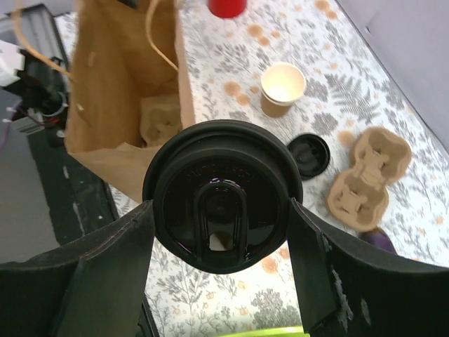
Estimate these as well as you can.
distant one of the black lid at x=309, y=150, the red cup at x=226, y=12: the red cup
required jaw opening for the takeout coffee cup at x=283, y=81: 9 cm
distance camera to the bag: 52 cm
